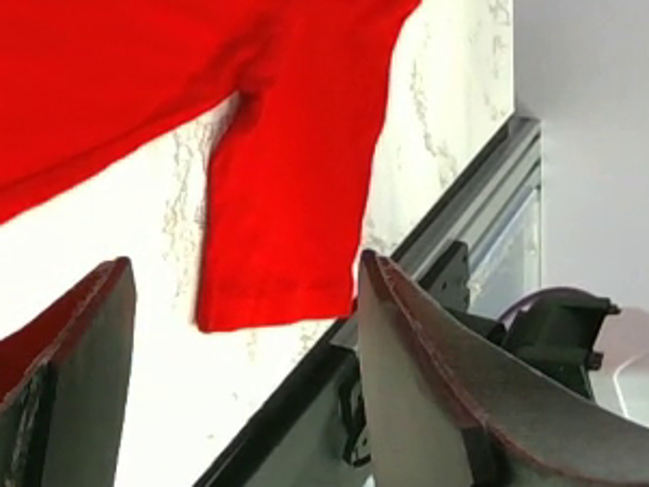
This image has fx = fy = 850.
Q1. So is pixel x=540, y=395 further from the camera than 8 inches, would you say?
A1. No

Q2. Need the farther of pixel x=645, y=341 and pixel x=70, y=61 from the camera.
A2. Pixel x=645, y=341, by depth.

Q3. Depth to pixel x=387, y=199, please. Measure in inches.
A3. Maybe 23.3 inches.

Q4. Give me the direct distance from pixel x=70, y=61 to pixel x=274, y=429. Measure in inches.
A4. 11.2 inches or so.

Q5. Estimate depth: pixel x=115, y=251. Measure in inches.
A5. Maybe 14.4 inches.

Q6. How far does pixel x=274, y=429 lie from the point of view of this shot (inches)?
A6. Depth: 20.6 inches.

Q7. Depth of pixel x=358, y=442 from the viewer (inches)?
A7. 23.5 inches from the camera.

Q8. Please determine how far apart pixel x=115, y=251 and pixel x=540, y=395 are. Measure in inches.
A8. About 11.7 inches, straight-line.

